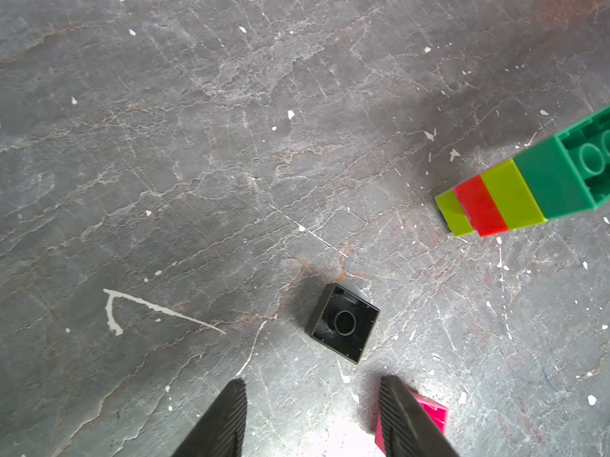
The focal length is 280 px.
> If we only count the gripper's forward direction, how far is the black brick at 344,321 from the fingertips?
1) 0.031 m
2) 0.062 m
2)
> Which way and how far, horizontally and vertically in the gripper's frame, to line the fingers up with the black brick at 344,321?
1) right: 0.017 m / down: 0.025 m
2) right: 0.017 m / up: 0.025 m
1)
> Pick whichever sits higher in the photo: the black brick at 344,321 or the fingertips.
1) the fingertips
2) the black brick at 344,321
2)
